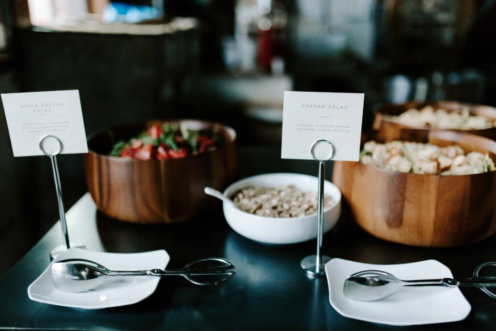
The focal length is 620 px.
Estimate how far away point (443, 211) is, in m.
0.91
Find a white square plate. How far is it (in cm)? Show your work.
Location: (401, 300)
Opposite edges: (329, 286), (469, 304)
Size in the image = sqrt((469 - 329)**2 + (304 - 286)**2) = 141 px
Physical size ~ 18.6 cm
Depth = focal length * physical size / size in the image = 620 * 18.6 / 141 = 81.8 cm
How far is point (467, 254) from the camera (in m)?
0.94
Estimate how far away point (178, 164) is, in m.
1.00
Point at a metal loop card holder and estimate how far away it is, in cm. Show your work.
Location: (321, 157)
Opposite edges: (315, 275), (324, 139)
Size in the image = sqrt((324 - 315)**2 + (275 - 139)**2) = 136 px
Physical size ~ 19.6 cm
Depth = focal length * physical size / size in the image = 620 * 19.6 / 136 = 89.4 cm
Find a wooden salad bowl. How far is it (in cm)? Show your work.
Location: (158, 177)
Opposite edges: (86, 181), (235, 172)
Size in the image = sqrt((235 - 86)**2 + (181 - 172)**2) = 149 px
Physical size ~ 24.9 cm
Depth = focal length * physical size / size in the image = 620 * 24.9 / 149 = 103.6 cm
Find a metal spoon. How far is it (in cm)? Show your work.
Location: (100, 274)
Opposite edges: (53, 275), (234, 271)
Size in the image = sqrt((234 - 53)**2 + (275 - 271)**2) = 181 px
Physical size ~ 24.9 cm
Depth = focal length * physical size / size in the image = 620 * 24.9 / 181 = 85.3 cm
